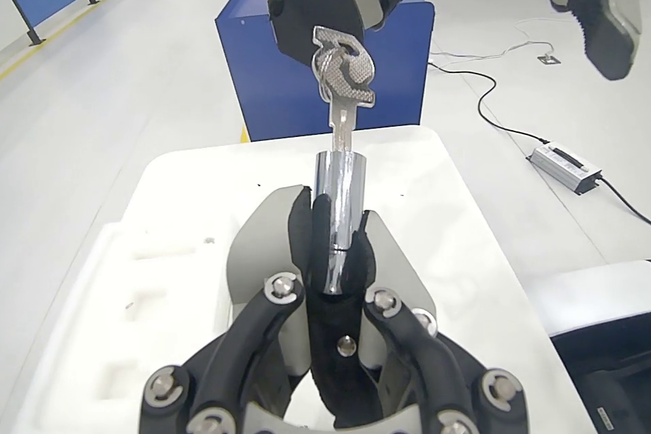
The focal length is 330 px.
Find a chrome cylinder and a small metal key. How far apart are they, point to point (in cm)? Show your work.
Chrome cylinder: pixel (340, 171), depth ≈ 11.7 cm
Small metal key: pixel (343, 69), depth ≈ 12.9 cm
Difference in the image plane ≈ 4.3 cm
Depth difference = 12.9 - 11.7 = 1.2 cm
Straight-line distance = sqrt(difference in the image plane^2 + depth difference^2) = sqrt(4.3^2 + 1.2^2) = 4.5 cm
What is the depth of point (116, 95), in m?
2.216
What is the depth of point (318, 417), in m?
0.333
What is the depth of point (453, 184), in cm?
56.0
